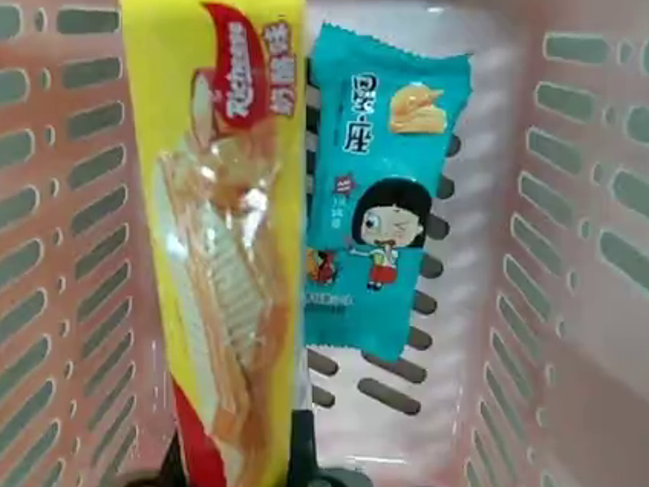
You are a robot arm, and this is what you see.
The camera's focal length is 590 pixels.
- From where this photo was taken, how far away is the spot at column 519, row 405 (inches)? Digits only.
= 8.8
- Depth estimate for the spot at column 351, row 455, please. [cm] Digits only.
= 30.1
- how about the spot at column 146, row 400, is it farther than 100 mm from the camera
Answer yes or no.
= Yes.
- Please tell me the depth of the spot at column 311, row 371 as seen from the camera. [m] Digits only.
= 0.286
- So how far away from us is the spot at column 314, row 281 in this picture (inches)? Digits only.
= 9.1
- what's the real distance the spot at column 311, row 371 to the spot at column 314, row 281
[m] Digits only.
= 0.072
